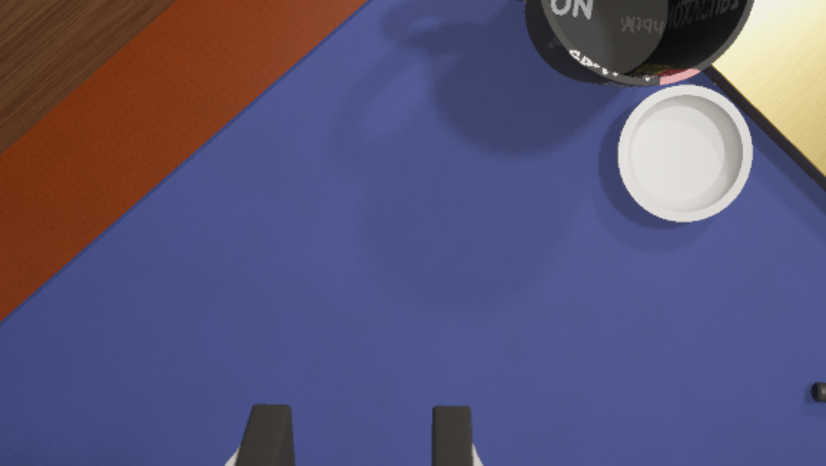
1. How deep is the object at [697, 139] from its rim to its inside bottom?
11 millimetres
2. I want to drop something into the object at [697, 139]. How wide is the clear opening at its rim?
53 millimetres
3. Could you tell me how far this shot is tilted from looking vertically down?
6°
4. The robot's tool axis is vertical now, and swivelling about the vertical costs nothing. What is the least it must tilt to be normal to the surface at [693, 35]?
85°
